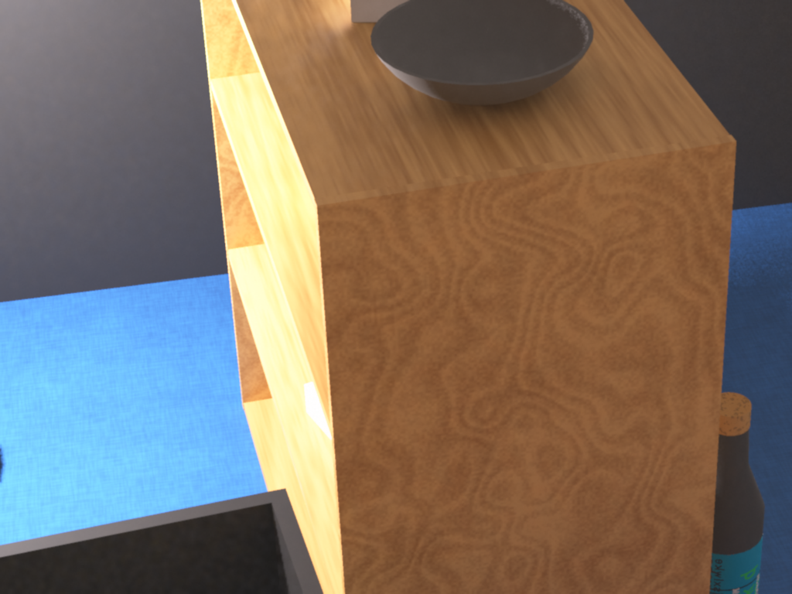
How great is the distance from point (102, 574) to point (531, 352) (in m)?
0.40

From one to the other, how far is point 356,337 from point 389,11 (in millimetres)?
225

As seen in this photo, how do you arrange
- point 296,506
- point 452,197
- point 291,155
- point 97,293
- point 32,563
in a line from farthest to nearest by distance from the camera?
1. point 97,293
2. point 296,506
3. point 291,155
4. point 32,563
5. point 452,197

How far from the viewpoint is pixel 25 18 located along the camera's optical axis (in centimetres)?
186.2

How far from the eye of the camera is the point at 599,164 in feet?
3.89

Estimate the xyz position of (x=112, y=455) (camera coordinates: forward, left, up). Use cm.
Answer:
(180.2, 25.5, -14.3)

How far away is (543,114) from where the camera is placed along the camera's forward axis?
4.059ft

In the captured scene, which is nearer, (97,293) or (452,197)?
(452,197)

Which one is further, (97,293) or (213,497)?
(97,293)

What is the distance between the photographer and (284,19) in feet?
4.48

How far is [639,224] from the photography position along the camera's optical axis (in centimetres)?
121.5

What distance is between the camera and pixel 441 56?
4.266ft

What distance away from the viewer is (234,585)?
4.923ft

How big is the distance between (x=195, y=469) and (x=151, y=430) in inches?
2.94

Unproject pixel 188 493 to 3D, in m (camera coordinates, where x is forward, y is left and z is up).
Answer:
(1.753, 0.182, -0.172)

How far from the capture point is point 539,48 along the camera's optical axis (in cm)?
129.5

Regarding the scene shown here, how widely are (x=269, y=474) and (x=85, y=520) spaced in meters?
0.16
